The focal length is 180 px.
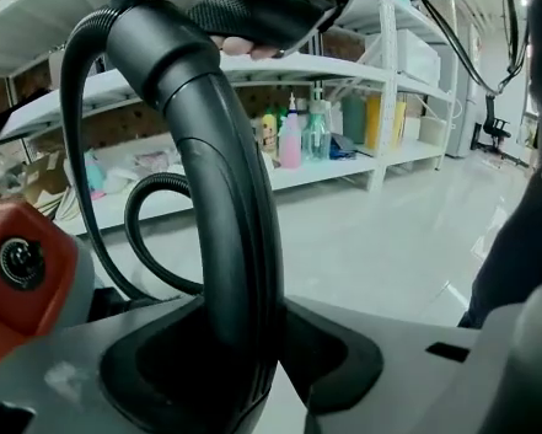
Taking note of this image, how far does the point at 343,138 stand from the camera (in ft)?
2.816

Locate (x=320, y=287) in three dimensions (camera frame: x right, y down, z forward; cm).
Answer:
(14.8, 20.7, 54.0)

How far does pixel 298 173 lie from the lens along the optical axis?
2.469 feet

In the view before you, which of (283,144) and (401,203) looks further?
(401,203)

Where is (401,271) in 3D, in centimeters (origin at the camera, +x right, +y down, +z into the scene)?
(44.2, 18.3, 57.4)

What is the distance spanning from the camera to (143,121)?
2.864 ft

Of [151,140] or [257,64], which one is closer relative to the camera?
[257,64]

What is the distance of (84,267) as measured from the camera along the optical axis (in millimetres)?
138

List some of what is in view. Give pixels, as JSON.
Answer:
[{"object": "smooth bent pipe", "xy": [207, 138]}]

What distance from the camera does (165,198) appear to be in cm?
58.2

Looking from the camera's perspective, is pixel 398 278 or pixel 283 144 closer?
pixel 398 278

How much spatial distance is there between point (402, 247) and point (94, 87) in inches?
44.63

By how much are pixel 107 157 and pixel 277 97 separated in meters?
1.176

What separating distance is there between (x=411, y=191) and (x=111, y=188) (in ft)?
5.108

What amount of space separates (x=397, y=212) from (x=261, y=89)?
1063mm

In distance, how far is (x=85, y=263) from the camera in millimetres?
143

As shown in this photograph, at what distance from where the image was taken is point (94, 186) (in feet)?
1.977

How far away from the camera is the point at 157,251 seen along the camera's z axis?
0.617 m
